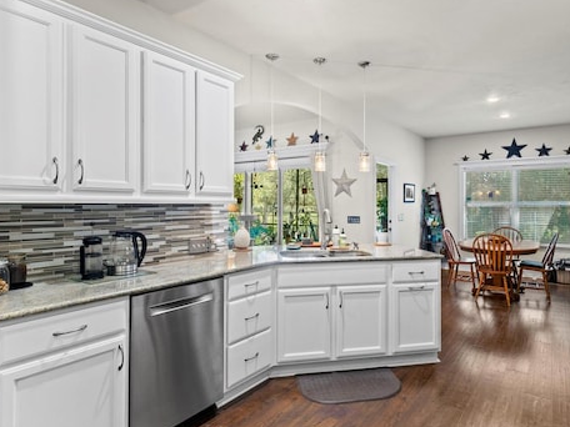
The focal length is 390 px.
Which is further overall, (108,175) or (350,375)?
(350,375)

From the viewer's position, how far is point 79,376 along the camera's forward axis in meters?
1.83

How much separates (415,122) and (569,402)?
4.61 m

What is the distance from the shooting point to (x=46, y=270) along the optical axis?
2.28 meters

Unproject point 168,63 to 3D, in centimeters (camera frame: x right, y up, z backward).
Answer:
(-72, 95, -251)

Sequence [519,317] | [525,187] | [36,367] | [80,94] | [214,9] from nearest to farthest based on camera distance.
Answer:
1. [36,367]
2. [80,94]
3. [214,9]
4. [519,317]
5. [525,187]

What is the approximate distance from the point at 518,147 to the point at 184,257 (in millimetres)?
6119

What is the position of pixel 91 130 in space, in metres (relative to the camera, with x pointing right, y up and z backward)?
(-1.00, 0.44, -2.16)

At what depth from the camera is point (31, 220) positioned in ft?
7.30

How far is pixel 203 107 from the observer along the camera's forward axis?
9.05 ft

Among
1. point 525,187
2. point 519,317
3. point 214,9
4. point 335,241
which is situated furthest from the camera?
point 525,187

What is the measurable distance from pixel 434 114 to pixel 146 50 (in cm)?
437

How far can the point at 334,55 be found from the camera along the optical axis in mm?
3492

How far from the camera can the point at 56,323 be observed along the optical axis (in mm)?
1745

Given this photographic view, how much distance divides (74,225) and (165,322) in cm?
82

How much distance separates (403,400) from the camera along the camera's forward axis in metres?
2.53

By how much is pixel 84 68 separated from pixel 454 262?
17.9 ft

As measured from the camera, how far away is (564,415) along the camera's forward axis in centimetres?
226

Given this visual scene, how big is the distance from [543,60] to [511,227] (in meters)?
3.85

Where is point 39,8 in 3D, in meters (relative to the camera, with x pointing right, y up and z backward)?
(-1.14, 0.96, -1.92)

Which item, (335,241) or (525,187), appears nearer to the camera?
(335,241)

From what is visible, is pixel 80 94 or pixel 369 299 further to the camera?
pixel 369 299

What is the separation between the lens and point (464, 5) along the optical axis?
2.51 m
